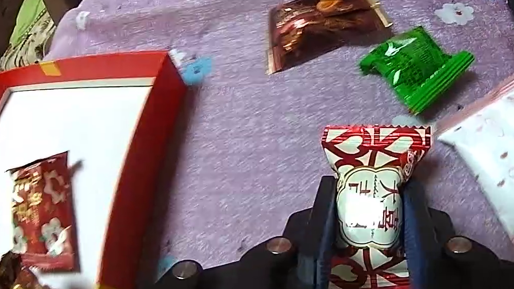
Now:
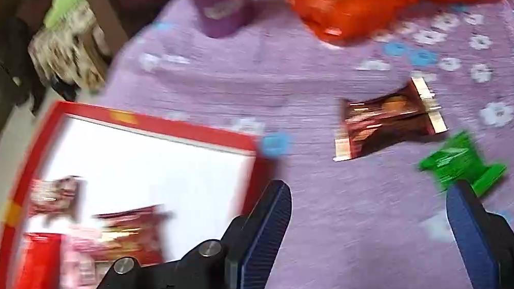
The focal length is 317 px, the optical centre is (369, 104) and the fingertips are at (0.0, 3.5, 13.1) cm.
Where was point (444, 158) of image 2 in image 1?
[391, 49]
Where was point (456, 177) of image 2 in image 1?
[408, 69]
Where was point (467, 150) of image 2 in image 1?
[420, 37]
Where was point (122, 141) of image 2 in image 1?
[51, 100]
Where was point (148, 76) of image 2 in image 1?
[82, 34]
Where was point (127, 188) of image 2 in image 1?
[44, 142]
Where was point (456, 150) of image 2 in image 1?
[406, 40]
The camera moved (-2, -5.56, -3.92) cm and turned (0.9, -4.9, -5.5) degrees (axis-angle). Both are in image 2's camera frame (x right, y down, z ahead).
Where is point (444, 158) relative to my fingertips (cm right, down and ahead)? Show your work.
In image 1: (391, 49)
Lens distortion: small
With the camera's turn undone = (391, 49) rotated by (-0.9, 4.9, 5.5) degrees = (423, 57)
Shift in y = 57 - 158 = -101 px
Pixels from centre = 57 - 104 = -47 px
Depth = (focal length * move down - pixels from centre * move ahead) / shift = (317 * (-5.56) - (-47) * (-3.92)) / (-101) = (-1762.52 - 184.24) / (-101) = -1946.76 / (-101) = 19.3 cm
Right of the camera: about 4.7 cm
Down from the camera: about 3.4 cm
From the fingertips = (right, down, depth) - fingertips = (4.7, 3.4, 19.3) - (0.0, 3.5, 13.1) = (4.7, -0.1, 6.2) cm
Would closing now pinch that exact spot? no
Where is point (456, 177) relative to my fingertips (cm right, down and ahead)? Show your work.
In image 1: (408, 69)
Lens distortion: small
With the camera's turn undone = (408, 69) rotated by (-0.9, 4.9, 5.5) degrees = (439, 79)
Shift in y = 79 - 177 = -98 px
Pixels from centre = 79 - 104 = -25 px
Depth = (focal length * move down - pixels from centre * move ahead) / shift = (317 * (-5.56) - (-25) * (-3.92)) / (-98) = (-1762.52 - 98) / (-98) = -1860.52 / (-98) = 19.0 cm
Right of the camera: about 5.4 cm
Down from the camera: about 4.6 cm
From the fingertips = (right, down, depth) - fingertips = (5.4, 4.6, 19.0) - (0.0, 3.5, 13.1) = (5.4, 1.1, 5.9) cm
Would closing now pinch that exact spot? no
